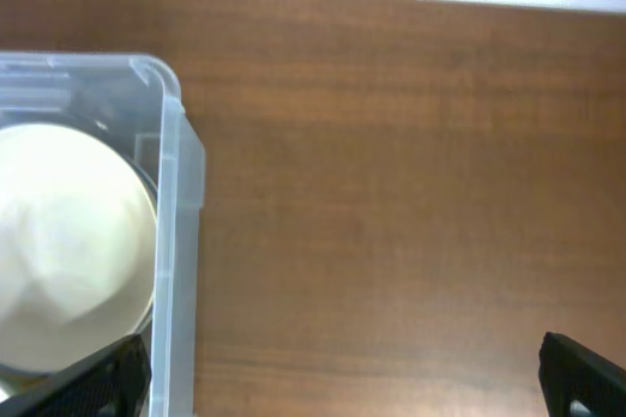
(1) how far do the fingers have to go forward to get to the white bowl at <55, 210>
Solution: 25.8 centimetres
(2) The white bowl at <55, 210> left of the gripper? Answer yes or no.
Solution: yes
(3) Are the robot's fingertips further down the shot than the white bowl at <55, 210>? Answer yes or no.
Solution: yes
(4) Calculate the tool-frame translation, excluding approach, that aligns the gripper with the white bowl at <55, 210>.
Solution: 26.5 centimetres left and 7.6 centimetres down
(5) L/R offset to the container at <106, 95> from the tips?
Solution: 18.5 centimetres left
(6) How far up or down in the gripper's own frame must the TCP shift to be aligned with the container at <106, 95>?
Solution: 3.0 centimetres up
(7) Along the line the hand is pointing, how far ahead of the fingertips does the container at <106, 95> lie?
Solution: 24.6 centimetres
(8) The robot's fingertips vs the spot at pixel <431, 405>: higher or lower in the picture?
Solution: higher
